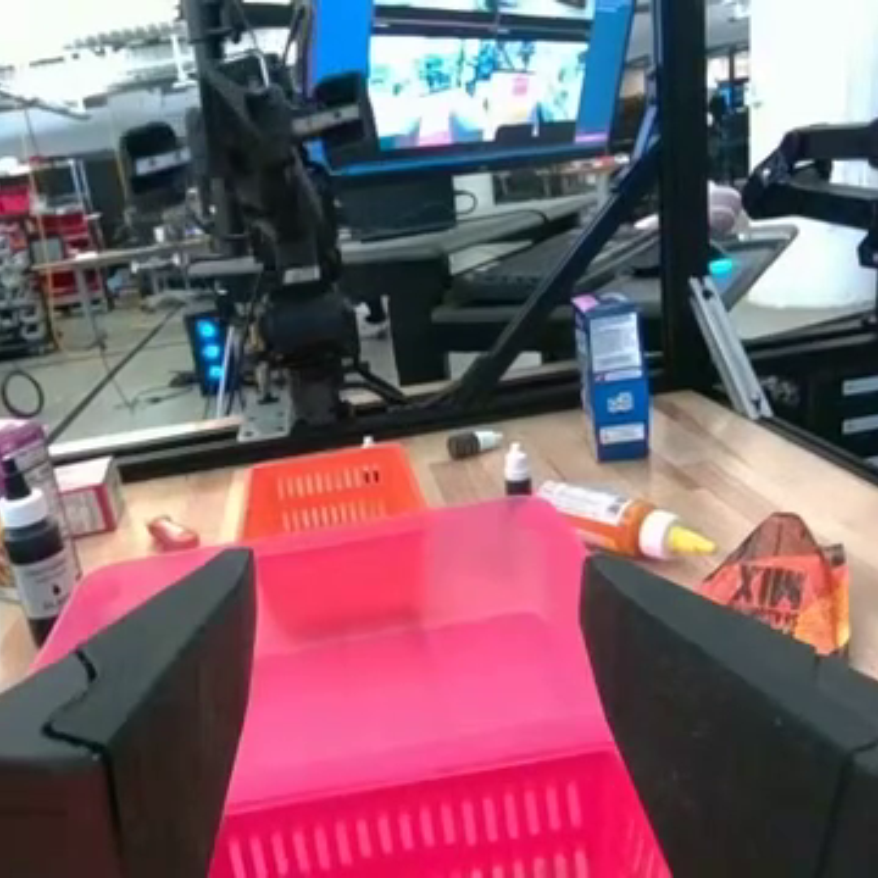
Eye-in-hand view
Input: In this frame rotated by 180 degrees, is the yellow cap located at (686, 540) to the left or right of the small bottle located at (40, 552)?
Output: Left
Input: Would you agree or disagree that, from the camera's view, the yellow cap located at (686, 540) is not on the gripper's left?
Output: Agree
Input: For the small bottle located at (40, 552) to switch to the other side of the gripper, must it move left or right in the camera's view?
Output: Right
